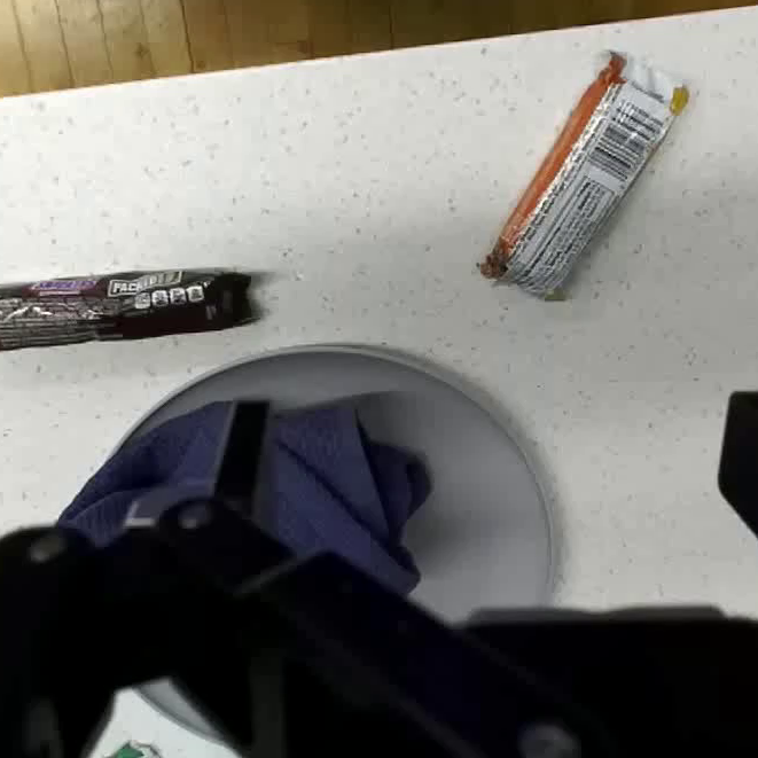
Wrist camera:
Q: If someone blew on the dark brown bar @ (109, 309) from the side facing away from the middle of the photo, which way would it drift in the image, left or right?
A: right
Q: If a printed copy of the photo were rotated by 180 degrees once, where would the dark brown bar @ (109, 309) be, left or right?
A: right
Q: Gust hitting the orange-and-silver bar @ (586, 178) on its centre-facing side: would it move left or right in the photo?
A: right
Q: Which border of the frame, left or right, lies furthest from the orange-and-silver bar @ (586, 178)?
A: left
